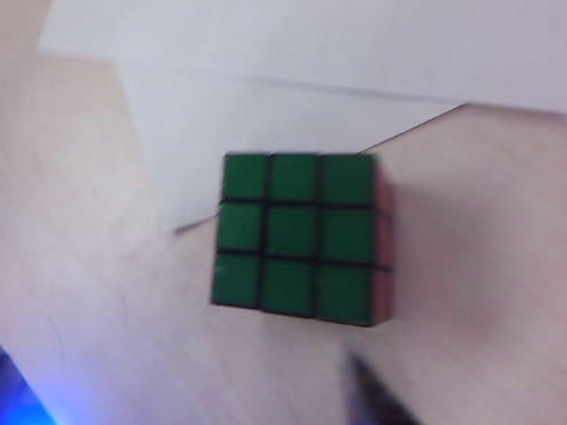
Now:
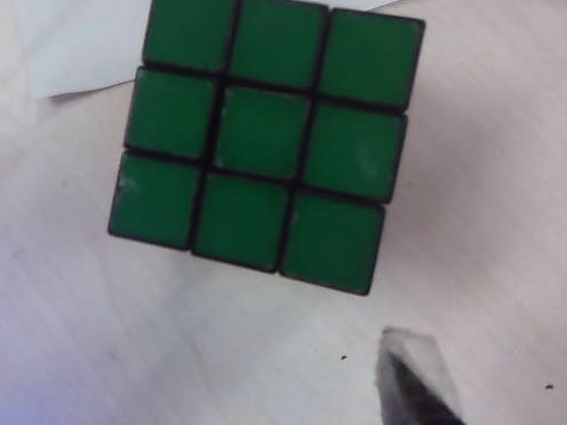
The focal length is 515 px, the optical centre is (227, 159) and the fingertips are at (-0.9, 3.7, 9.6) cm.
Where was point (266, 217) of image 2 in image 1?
[303, 281]
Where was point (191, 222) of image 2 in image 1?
[258, 290]
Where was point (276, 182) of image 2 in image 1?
[304, 259]
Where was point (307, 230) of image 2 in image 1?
[328, 285]
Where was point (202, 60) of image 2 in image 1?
[253, 193]
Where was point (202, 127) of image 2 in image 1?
[258, 231]
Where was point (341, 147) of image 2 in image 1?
[342, 231]
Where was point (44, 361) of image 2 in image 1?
out of view
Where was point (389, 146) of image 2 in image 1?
[368, 228]
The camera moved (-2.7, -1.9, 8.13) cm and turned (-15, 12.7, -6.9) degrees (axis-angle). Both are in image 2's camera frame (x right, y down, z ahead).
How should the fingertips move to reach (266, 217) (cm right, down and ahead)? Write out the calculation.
In image 1: (303, 281)
Lens distortion: small
Corrected for the turn = (303, 281) rotated by (15, -12.7, 6.9) degrees = (181, 145)
Disparity in x = 181 - 266 = -85 px
Pixels from centre = 181 - 227 = -46 px
Depth = (focal length × move right - pixels from centre × move ahead) / disparity = (515 × (-2.7) - (-46) × 8.13) / (-85) = (-1390.5 - (-373.98)) / (-85) = -1016.52 / (-85) = 12.0 cm
Right of the camera = (x - centre x) × depth / focal length = (266 - 227) × 12.0 / 515 = 0.9 cm
Down from the camera = (y - centre y) × depth / focal length = (217 - 159) × 12.0 / 515 = 1.4 cm
From the fingertips = (right, down, depth) - fingertips = (0.9, 1.4, 12.0) - (-0.9, 3.7, 9.6) = (1.8, -2.3, 2.4) cm
Would closing now pinch that exact spot? no
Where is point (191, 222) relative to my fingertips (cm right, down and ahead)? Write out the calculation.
In image 1: (258, 290)
Lens distortion: small
Corrected for the turn = (258, 290) rotated by (15, -12.7, 6.9) degrees = (136, 149)
Disparity in y = 149 - 222 = -73 px
Pixels from centre = 149 - 159 = -10 px
Depth = (focal length × move down - pixels from centre × move ahead) / disparity = (515 × (-1.9) - (-10) × 8.13) / (-73) = (-978.5 - (-81.3)) / (-73) = -897.2 / (-73) = 12.3 cm
Right of the camera = (x - centre x) × depth / focal length = (191 - 227) × 12.3 / 515 = -0.9 cm
Down from the camera = (y - centre y) × depth / focal length = (222 - 159) × 12.3 / 515 = 1.5 cm
From the fingertips = (right, down, depth) - fingertips = (-0.9, 1.5, 12.3) - (-0.9, 3.7, 9.6) = (0.0, -2.2, 2.7) cm
Would closing now pinch that exact spot? no
